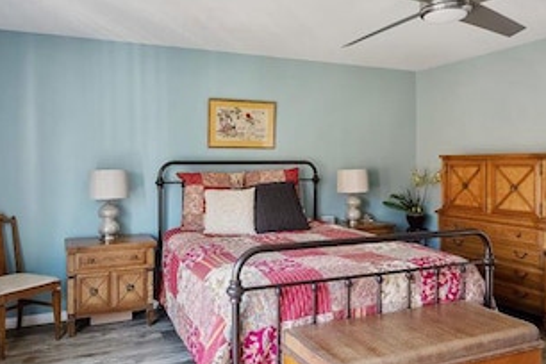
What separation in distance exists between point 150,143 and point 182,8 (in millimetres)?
1441

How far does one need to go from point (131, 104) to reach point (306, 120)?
5.99 ft

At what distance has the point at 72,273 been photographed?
3614 mm

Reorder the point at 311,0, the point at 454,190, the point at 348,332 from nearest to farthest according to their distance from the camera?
1. the point at 348,332
2. the point at 311,0
3. the point at 454,190

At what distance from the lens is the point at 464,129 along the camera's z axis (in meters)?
5.01

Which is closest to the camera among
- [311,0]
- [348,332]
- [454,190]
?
[348,332]

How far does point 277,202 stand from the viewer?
13.2 ft

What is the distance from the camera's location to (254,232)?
3.88 m

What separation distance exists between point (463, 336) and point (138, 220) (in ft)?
10.1

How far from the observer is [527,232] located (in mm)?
3800

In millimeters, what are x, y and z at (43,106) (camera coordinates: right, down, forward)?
(-1991, -659, 3984)

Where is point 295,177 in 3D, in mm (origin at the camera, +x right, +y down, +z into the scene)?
(216, -45, 4574)

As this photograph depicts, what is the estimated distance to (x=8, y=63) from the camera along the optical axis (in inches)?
152

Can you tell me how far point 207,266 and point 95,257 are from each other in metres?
1.37

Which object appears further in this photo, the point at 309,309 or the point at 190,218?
the point at 190,218

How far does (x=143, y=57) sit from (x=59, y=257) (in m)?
1.96

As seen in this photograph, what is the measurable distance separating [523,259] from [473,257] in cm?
45

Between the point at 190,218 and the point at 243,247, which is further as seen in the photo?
the point at 190,218

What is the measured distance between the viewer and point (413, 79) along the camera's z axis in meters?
5.65

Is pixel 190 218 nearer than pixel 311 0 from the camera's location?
No

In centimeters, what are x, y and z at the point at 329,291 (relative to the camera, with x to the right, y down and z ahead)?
(29, 57, 242)

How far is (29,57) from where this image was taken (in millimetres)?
3927

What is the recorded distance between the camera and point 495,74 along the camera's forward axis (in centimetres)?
466
